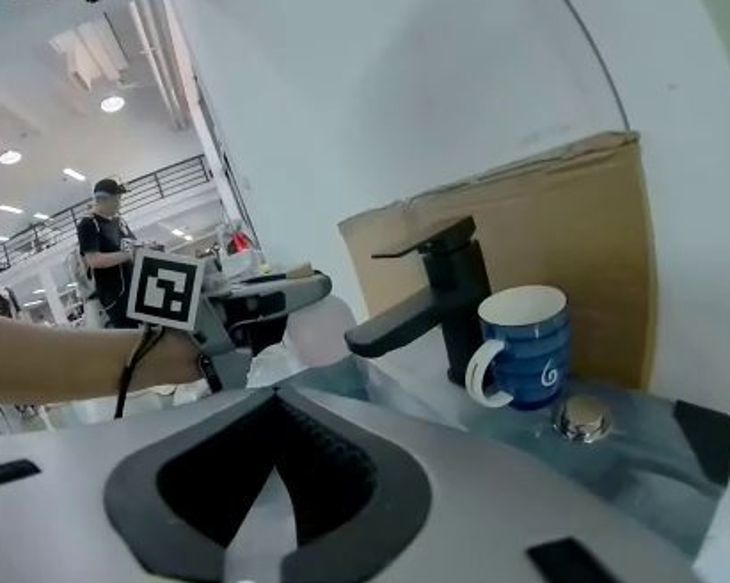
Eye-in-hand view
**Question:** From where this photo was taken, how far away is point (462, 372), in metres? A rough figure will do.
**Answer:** roughly 0.29 metres

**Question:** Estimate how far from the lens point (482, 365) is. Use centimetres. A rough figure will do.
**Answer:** roughly 21 centimetres

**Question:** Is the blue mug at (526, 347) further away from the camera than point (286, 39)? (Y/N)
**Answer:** N

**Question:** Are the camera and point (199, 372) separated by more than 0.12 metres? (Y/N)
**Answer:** Y

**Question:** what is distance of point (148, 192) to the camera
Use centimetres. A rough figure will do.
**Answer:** roughly 457 centimetres

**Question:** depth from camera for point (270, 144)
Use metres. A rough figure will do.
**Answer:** roughly 0.97 metres

